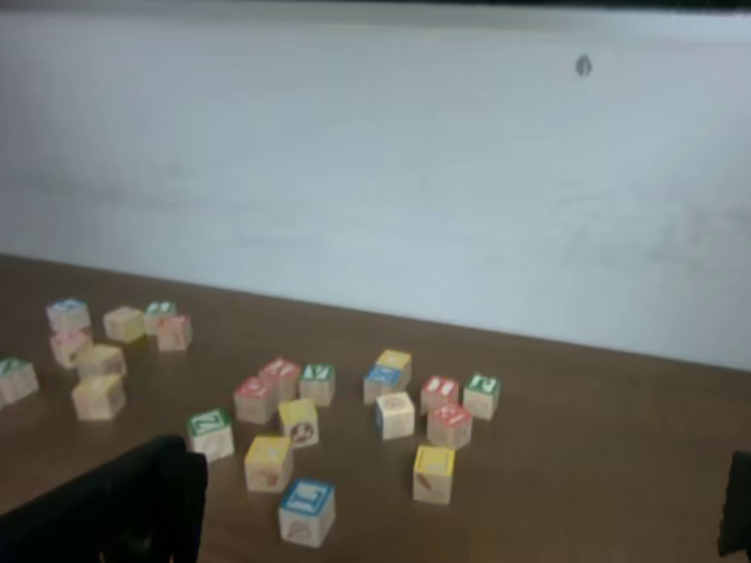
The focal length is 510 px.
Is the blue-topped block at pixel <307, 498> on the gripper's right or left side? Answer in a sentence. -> Relative to my fingers, the blue-topped block at pixel <307, 498> is on my left.
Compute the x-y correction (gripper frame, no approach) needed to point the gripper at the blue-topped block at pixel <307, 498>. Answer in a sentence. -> The in-plane displacement from the gripper axis to the blue-topped block at pixel <307, 498> amounts to 98 mm left and 228 mm down.
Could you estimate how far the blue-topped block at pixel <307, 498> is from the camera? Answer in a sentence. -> Judging by eye, the blue-topped block at pixel <307, 498> is 370 mm from the camera.
